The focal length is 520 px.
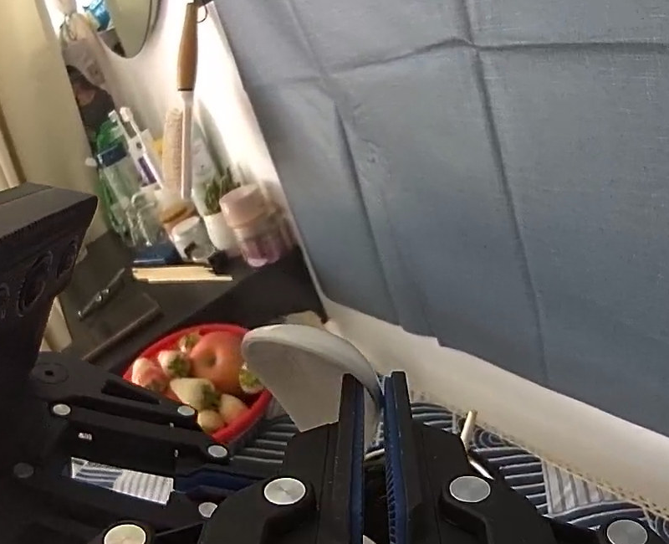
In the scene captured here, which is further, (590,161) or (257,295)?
(257,295)

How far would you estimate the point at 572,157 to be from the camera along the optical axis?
0.297 m

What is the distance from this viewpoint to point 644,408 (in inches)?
13.84

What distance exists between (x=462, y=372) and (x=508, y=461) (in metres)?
0.131

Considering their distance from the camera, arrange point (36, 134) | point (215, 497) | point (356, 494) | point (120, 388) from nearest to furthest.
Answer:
point (356, 494), point (215, 497), point (120, 388), point (36, 134)

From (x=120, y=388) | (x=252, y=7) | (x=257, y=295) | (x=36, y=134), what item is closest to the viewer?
(x=120, y=388)

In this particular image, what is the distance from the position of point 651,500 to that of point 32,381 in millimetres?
411

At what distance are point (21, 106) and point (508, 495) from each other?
47.95 inches

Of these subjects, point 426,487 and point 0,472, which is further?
point 0,472

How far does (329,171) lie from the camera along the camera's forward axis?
0.557 m

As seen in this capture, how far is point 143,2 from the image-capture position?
744mm

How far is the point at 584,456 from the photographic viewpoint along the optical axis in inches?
14.83

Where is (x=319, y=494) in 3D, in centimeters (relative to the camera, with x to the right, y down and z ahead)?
(-0.3, 3.7, 8.1)

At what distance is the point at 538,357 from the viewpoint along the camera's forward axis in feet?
1.429

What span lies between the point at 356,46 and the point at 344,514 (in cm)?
40.4

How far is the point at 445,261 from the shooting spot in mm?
469

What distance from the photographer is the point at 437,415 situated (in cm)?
47.3

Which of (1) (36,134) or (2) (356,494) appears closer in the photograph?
(2) (356,494)

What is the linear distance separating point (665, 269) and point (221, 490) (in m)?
0.283

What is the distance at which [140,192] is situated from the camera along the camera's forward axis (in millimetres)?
980

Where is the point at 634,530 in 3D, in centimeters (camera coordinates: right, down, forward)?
(4.7, 4.1, 6.4)

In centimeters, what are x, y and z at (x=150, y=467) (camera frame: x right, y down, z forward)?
(-7.2, 7.5, 18.1)

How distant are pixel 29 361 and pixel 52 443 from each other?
3.0 centimetres
